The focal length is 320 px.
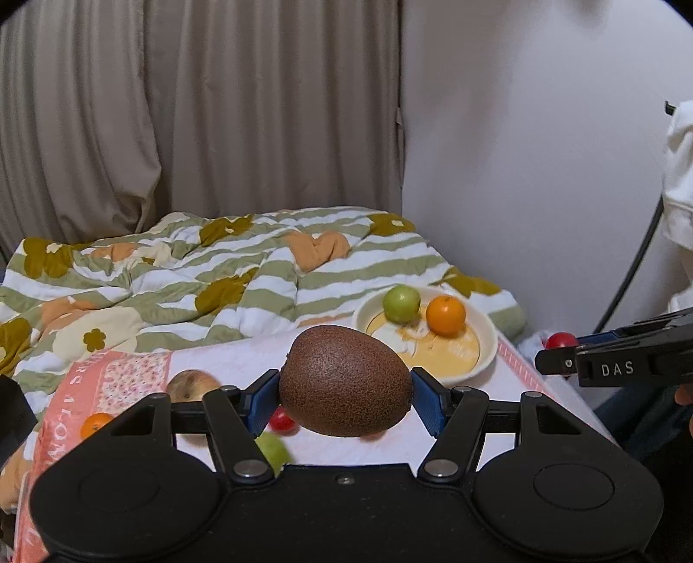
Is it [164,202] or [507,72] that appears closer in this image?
[507,72]

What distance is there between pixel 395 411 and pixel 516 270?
938mm

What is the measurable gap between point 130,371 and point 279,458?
269 mm

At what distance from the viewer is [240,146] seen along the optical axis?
4.102 feet

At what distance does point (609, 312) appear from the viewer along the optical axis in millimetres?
470

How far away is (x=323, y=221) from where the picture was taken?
1.252 meters

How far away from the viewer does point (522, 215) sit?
836 mm

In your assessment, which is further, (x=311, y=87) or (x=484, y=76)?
(x=311, y=87)

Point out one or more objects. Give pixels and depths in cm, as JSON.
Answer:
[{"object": "kiwi", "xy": [345, 381], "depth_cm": 12.9}]

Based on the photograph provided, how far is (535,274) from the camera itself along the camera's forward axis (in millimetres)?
837

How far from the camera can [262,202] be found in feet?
4.733

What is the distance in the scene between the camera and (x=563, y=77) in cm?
53.1

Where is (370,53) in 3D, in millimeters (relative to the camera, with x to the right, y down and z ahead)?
(103, -1111, 1137)

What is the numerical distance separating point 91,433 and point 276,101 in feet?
4.400

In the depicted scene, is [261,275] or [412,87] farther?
[412,87]

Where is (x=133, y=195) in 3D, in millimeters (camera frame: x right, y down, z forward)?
(-875, -438, 1069)

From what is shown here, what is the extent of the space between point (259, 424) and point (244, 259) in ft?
3.050

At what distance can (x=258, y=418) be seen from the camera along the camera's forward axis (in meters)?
0.112
